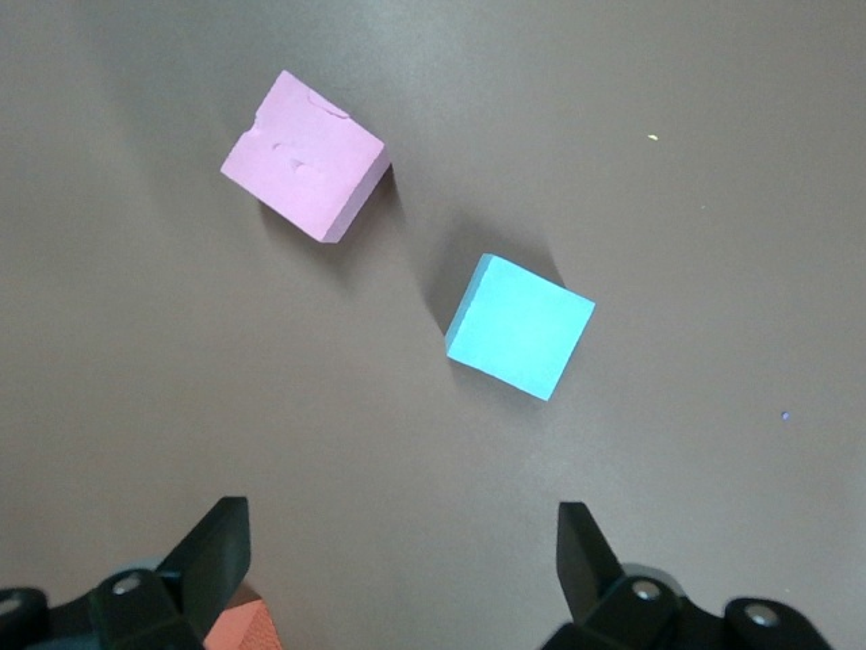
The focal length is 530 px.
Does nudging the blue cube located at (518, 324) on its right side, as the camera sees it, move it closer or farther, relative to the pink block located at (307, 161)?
closer

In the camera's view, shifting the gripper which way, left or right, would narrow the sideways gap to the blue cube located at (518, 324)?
right

